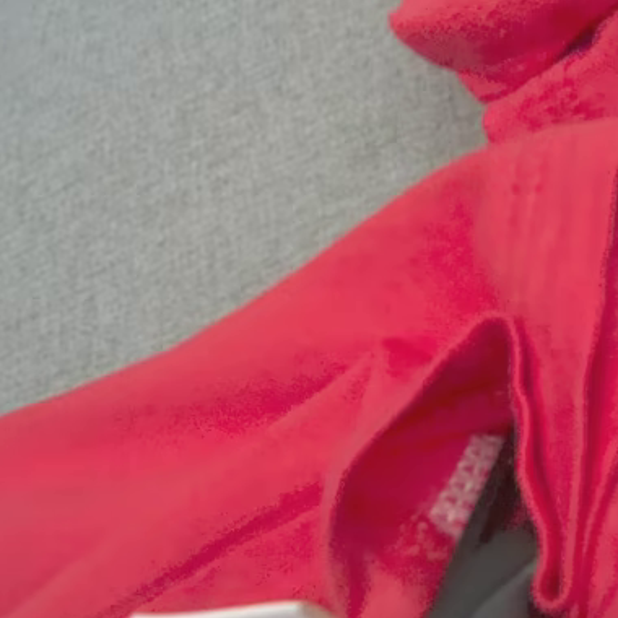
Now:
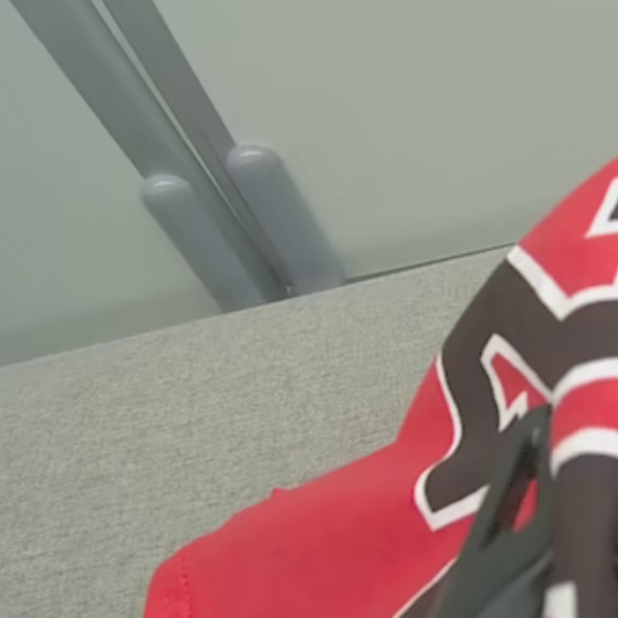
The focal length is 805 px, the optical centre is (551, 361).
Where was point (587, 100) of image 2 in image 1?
out of view
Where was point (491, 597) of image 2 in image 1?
on the gripper
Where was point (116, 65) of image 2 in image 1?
out of view
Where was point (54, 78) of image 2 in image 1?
out of view
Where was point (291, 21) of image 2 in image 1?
out of view
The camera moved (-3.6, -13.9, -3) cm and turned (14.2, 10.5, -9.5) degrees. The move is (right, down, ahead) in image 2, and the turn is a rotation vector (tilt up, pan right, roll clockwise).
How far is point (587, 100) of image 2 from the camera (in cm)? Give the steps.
In image 1: out of view, so can't triangulate
Depth ≈ 62.8 cm
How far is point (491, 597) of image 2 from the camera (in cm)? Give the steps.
In image 1: it moves with the camera, so can't triangulate
Depth ≈ 7.2 cm
